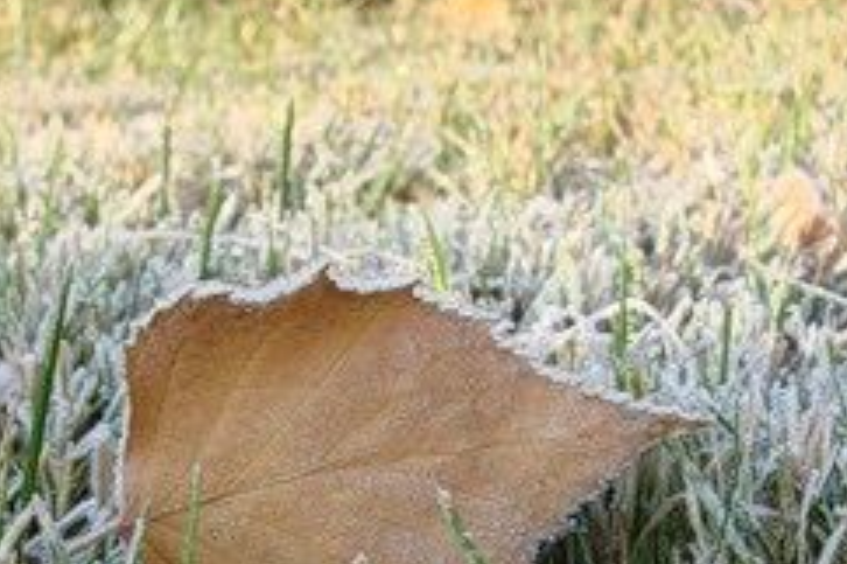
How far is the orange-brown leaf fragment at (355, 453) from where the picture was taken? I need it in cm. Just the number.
28.2

